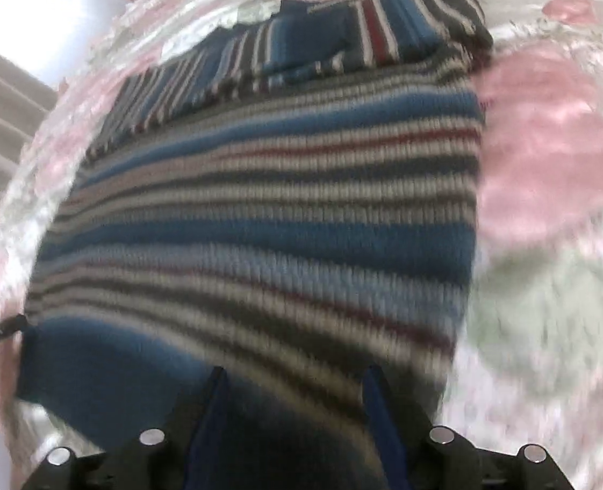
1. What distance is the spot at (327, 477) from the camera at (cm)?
About 12.9 centimetres from the camera.
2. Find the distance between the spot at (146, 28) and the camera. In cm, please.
64.6 centimetres, roughly.
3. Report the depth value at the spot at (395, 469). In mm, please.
About 68 millimetres.
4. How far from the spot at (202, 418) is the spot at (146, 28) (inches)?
Best guess: 36.0 inches.
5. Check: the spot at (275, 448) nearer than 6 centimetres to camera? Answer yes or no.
no
